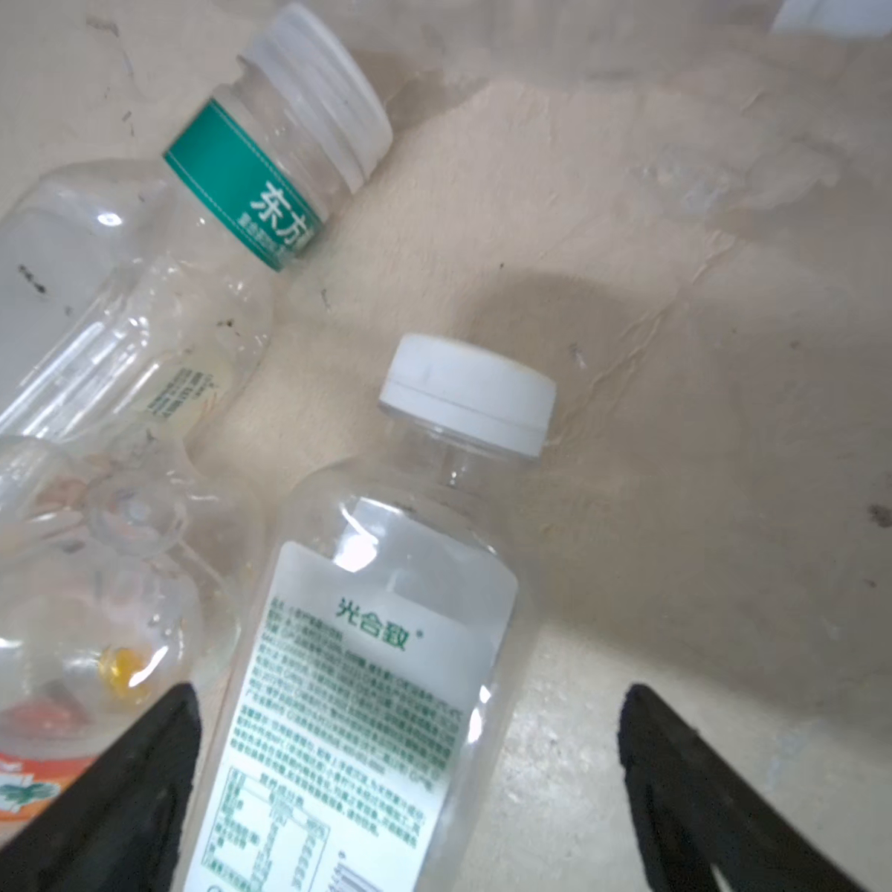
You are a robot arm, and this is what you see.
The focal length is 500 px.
If you reflected this image in a mirror held along its side edge, would the reflection show the green-banded bottle at (76, 331) to the left or right of the white-labelled bottle at (384, 641)? Right.
If the gripper were directly over the green-banded bottle at (76, 331) but should be over the white-labelled bottle at (384, 641), which way should it shift to correct the error, right or left? Right.
If the image is revealed gradually from the bottom up, which of the white-labelled bottle at (384, 641) or the green-banded bottle at (76, 331) appears first? The white-labelled bottle.
